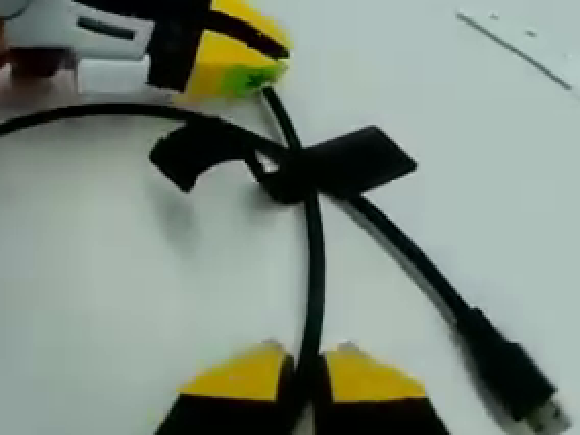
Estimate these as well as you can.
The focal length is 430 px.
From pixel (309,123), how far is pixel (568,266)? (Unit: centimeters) Just about 13.5 cm.
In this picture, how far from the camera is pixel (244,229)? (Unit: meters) Approximately 0.160 m.
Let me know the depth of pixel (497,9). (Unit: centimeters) Close to 32.4 cm.
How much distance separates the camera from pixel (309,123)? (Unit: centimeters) Maybe 20.2 cm.
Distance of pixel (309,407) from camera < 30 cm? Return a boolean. True
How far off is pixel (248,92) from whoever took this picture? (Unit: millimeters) The camera is 197 mm from pixel (248,92).
